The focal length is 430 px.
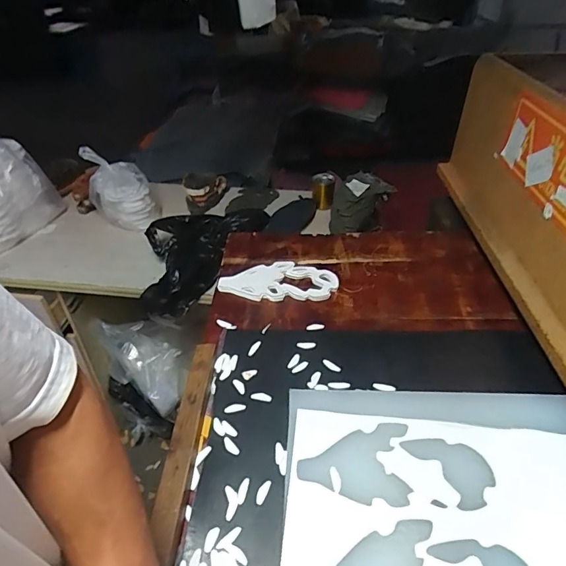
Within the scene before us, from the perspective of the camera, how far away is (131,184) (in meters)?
1.25

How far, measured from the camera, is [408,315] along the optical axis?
0.75 meters

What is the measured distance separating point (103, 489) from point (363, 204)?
0.89m

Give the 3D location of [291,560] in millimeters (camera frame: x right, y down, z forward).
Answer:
(9, 297, 456)

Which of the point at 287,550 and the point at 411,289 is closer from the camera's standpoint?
the point at 287,550

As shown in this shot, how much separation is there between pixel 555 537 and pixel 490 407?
15.8 centimetres

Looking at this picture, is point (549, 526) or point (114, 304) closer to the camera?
point (549, 526)

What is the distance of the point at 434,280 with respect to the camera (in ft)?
2.69

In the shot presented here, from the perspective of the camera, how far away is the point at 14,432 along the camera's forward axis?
0.32m

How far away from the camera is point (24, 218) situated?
1272 millimetres

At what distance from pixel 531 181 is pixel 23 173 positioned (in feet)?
4.05

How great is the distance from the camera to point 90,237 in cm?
134.4

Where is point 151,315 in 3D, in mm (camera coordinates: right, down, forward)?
(-419, 104, 1355)

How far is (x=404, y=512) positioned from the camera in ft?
1.54

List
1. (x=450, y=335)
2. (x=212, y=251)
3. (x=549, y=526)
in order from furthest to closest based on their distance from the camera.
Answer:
(x=212, y=251) → (x=450, y=335) → (x=549, y=526)

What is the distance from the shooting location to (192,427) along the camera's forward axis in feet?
1.88

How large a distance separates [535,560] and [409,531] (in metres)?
0.12

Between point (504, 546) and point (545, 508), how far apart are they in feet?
0.23

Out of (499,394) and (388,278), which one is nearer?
(499,394)

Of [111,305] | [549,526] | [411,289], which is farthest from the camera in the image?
[111,305]

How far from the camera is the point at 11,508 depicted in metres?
0.27

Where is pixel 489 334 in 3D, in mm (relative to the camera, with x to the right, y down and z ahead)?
(339, 84, 699)

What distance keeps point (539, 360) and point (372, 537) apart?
1.201 ft
